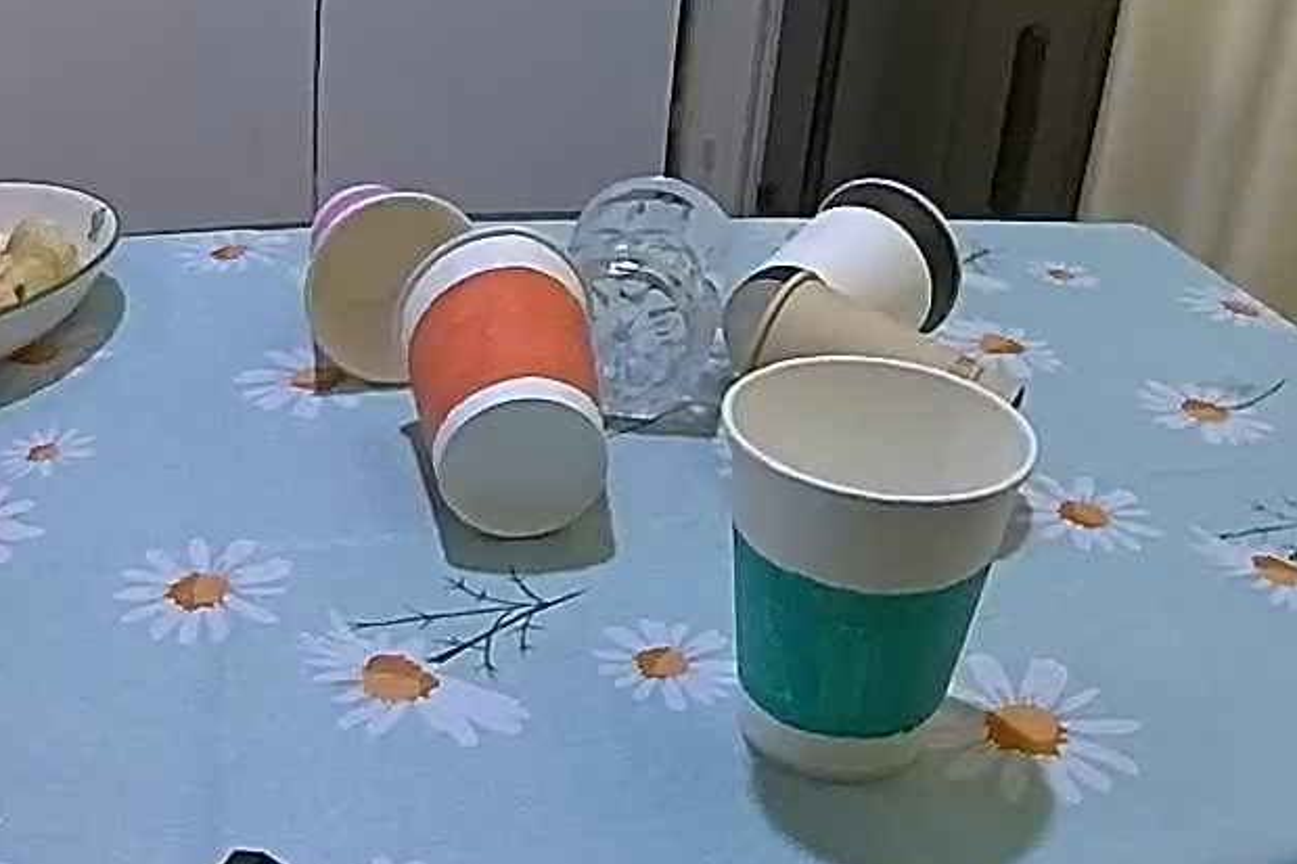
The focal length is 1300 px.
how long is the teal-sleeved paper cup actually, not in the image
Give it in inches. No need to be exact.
4 inches.

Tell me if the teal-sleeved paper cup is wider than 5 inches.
No.

